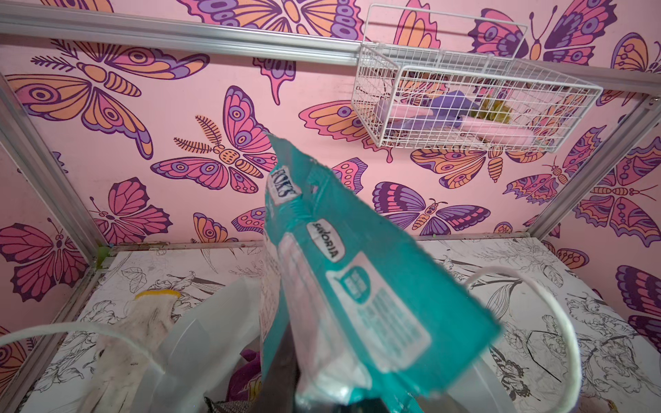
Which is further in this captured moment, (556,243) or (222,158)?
(556,243)

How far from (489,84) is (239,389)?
1.900 feet

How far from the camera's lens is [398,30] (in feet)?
1.237

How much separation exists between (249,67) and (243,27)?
51 millimetres

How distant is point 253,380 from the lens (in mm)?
258

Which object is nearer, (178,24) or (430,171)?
(178,24)

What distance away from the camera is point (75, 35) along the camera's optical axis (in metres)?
0.295

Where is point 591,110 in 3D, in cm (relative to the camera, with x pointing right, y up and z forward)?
(61.2, 18.8, 51.6)

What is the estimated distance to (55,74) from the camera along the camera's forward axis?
343 millimetres

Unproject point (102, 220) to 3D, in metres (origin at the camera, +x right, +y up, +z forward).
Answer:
(-0.465, -0.039, 0.501)

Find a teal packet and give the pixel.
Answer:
[357,286]

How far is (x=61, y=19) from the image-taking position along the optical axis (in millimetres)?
284

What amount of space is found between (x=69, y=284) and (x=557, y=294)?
42.41 inches

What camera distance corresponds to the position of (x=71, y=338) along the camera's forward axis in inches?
14.96

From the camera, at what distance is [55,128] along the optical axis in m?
0.384

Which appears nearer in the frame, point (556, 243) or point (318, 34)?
point (318, 34)

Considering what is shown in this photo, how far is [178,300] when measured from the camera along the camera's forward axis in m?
0.444

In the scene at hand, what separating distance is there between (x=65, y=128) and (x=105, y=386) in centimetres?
38.3
